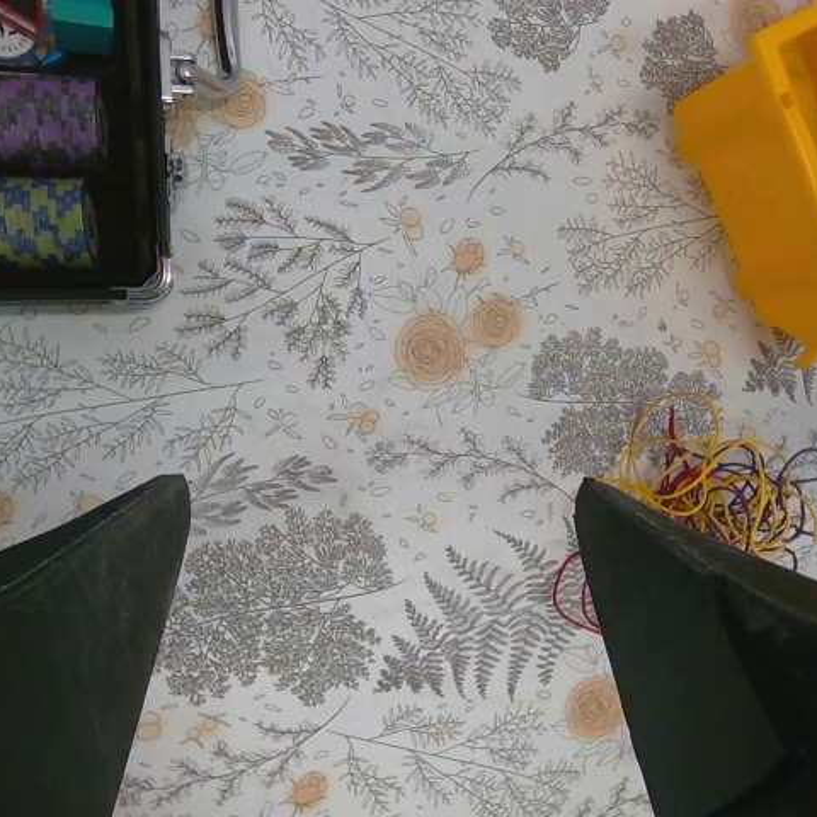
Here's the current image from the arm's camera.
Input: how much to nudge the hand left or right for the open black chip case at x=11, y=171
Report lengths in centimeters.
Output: Left by 16 centimeters.
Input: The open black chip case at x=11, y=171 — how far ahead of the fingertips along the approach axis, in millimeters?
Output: 178 millimeters.
